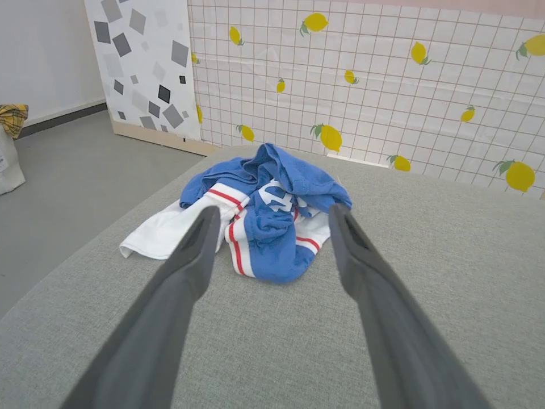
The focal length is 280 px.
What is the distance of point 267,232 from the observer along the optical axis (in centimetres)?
25.5

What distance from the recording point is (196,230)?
95 millimetres

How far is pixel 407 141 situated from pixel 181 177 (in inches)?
29.54

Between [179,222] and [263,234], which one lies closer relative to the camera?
[263,234]

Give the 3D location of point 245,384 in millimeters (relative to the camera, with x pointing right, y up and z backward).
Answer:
(-19, -129, -199)

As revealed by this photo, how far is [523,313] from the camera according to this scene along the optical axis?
9.46 inches

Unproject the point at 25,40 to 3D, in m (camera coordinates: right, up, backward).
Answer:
(-1.169, 0.776, -1.190)

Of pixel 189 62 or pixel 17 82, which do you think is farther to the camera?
pixel 17 82

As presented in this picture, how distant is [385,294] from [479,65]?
0.927 meters

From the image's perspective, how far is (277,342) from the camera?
22.0cm

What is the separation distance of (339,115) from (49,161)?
49.23 inches

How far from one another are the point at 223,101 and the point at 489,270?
990 mm

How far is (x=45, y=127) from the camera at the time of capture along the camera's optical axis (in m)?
1.421

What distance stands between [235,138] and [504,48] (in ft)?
2.881

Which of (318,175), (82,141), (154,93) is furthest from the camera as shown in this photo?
(82,141)

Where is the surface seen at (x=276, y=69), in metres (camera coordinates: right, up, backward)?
(0.012, 0.461, -0.917)

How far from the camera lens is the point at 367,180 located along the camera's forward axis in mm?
425

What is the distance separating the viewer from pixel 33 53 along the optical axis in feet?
4.056

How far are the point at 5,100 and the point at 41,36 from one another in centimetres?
36.1

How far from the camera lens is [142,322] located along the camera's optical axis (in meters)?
0.062

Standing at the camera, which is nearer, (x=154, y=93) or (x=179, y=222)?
(x=179, y=222)

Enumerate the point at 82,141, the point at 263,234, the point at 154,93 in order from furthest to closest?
the point at 82,141 → the point at 154,93 → the point at 263,234

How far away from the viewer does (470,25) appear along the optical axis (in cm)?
68.5
